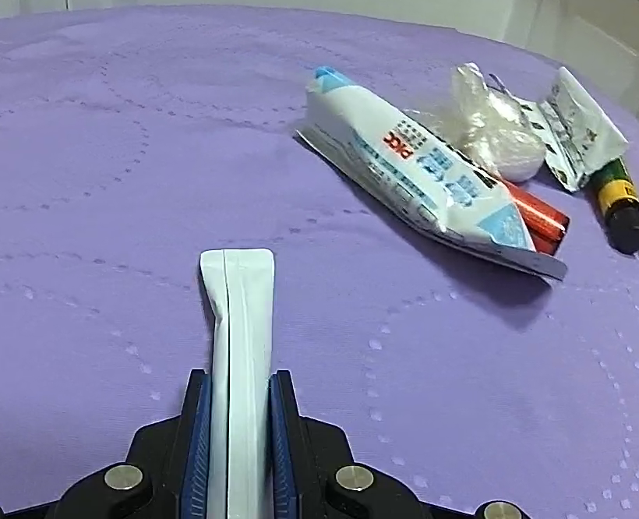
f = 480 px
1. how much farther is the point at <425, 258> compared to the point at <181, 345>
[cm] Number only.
4.6
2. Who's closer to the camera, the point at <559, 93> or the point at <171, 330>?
point at <171, 330>
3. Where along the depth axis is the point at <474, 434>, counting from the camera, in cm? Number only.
13.3
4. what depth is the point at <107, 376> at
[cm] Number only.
12.3
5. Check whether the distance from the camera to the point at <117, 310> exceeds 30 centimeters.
No.
